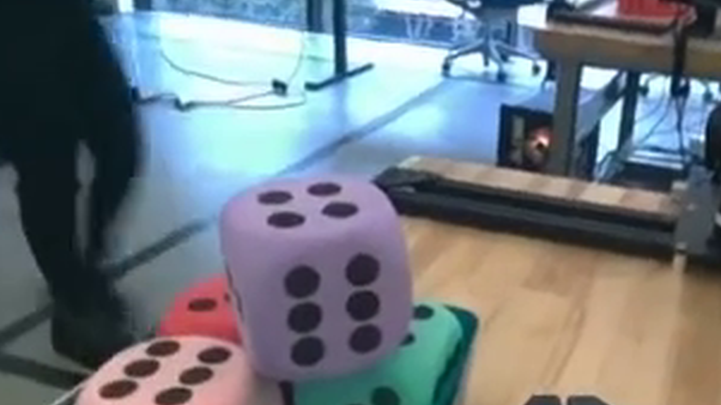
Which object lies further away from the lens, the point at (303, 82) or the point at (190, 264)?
The point at (303, 82).
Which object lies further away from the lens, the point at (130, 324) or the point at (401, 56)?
The point at (401, 56).
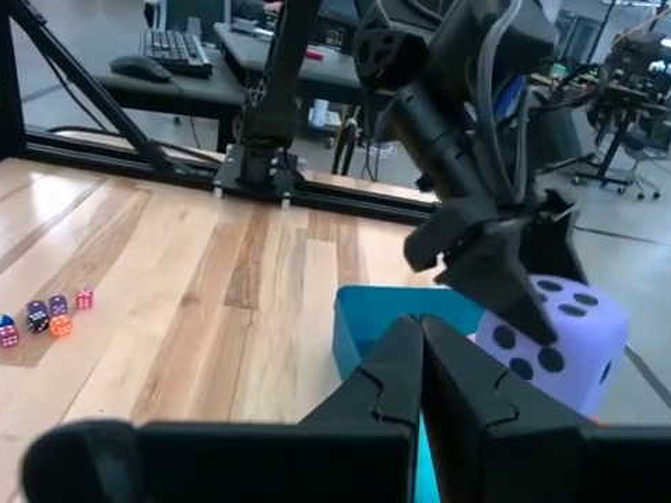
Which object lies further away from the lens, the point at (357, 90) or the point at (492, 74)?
The point at (357, 90).
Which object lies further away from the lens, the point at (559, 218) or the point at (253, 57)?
The point at (253, 57).
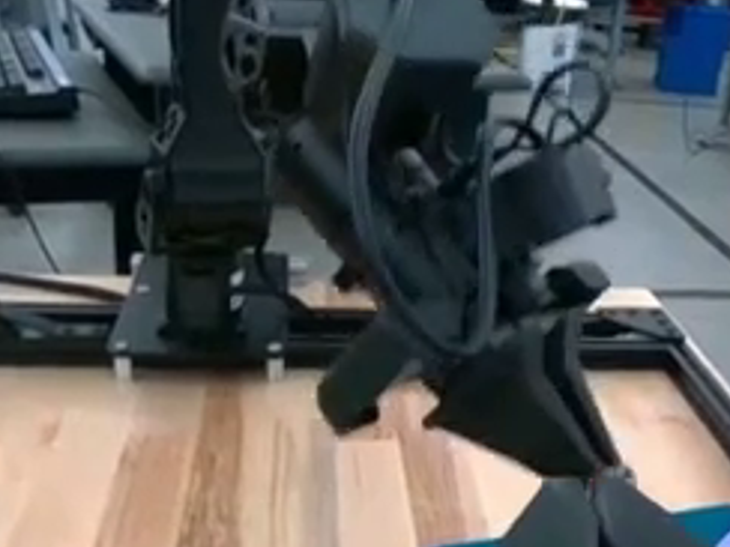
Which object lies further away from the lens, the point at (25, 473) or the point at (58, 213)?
The point at (58, 213).
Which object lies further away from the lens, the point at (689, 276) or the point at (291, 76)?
The point at (689, 276).
